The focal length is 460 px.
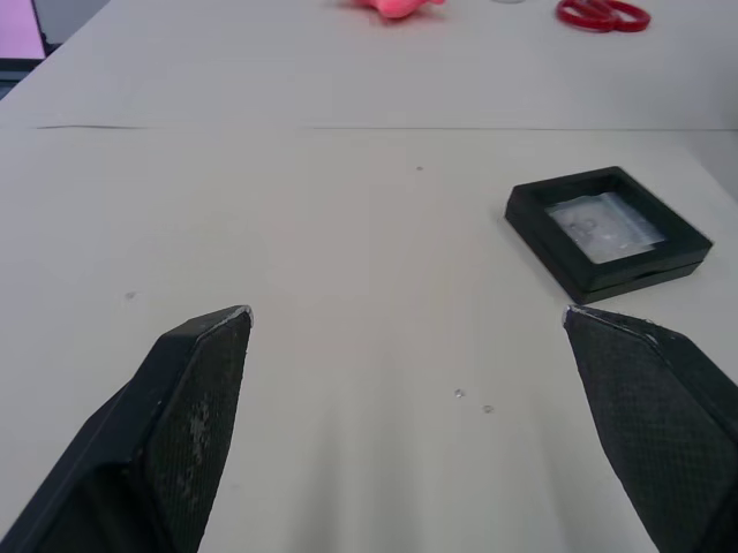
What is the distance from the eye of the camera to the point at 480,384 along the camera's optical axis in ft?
0.596

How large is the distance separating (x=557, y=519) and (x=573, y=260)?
4.30 inches

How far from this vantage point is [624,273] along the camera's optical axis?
200 millimetres

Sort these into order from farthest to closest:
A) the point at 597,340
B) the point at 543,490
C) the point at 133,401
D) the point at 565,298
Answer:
the point at 565,298, the point at 543,490, the point at 597,340, the point at 133,401

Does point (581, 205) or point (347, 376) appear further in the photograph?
point (581, 205)

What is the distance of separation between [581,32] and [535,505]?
45.4 cm

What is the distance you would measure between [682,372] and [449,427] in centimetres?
11.3

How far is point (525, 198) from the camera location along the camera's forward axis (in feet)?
0.756

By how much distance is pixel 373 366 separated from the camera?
0.185 metres

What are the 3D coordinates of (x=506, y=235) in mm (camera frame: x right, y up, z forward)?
(73, 22, 242)

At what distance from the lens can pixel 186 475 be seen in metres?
0.065

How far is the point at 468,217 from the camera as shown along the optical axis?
25.1 centimetres

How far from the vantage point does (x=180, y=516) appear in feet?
0.208

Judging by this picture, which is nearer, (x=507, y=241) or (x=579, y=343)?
(x=579, y=343)

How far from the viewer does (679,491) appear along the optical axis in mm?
65

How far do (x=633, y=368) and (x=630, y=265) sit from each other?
0.145m

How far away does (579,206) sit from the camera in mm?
241

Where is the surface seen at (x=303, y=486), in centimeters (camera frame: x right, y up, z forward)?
(-2.2, -7.2, 15.5)

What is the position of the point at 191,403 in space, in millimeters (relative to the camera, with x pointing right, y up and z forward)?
(-26, -19, 67)

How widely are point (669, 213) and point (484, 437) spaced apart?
15.1 cm

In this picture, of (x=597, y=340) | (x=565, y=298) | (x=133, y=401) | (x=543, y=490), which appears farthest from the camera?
(x=565, y=298)

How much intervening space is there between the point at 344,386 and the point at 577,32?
17.29 inches

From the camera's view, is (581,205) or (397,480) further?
(581,205)
